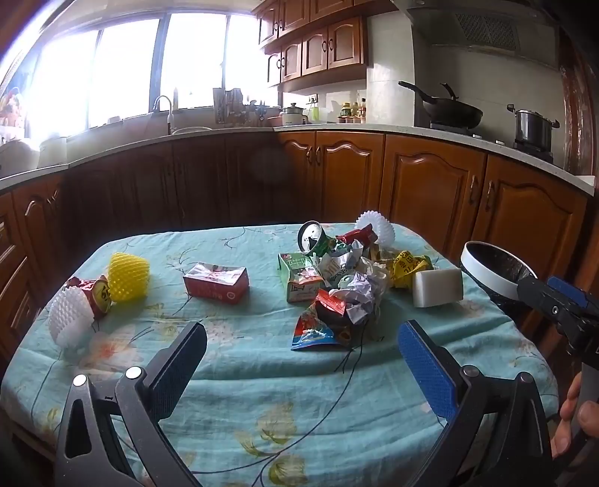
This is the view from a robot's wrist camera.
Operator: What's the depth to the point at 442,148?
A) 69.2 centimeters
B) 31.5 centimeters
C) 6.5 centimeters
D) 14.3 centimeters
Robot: A)
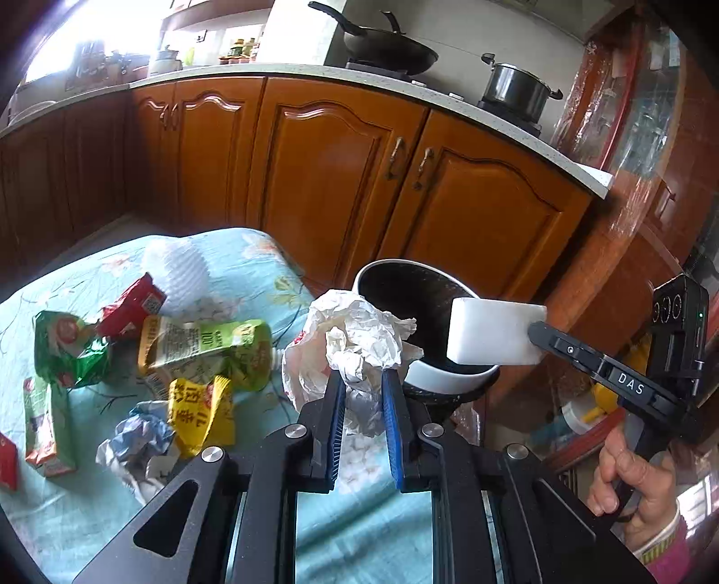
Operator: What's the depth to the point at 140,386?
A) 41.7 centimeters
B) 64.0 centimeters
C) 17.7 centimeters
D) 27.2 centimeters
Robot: C)
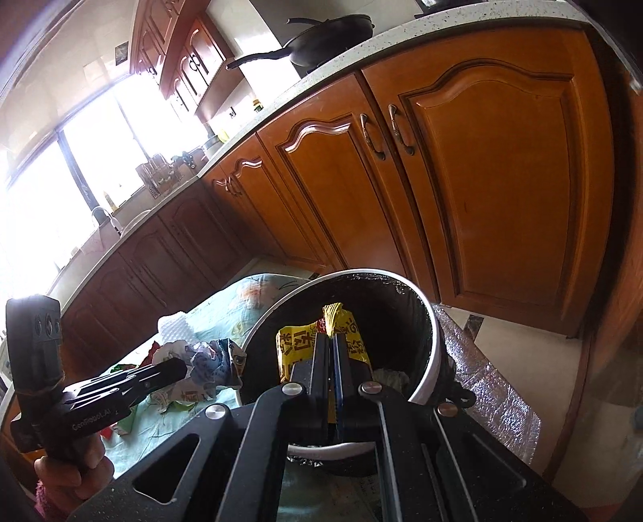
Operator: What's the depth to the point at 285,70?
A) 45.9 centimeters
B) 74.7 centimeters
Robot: B)
